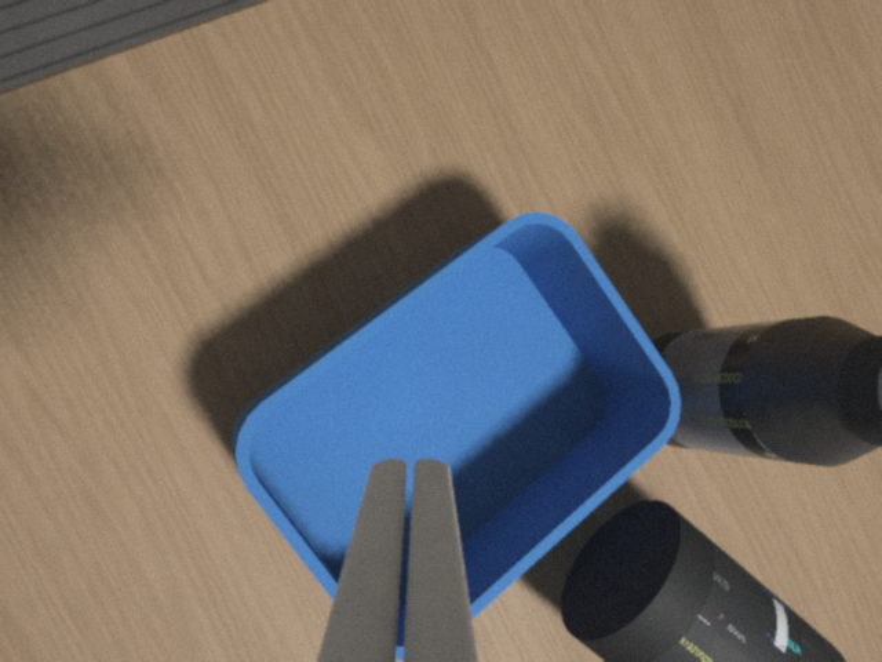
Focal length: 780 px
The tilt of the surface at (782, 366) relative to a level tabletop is 67 deg.
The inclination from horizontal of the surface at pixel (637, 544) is 90 deg.
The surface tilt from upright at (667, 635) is 68 deg.
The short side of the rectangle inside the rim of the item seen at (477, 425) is 3.1 inches.
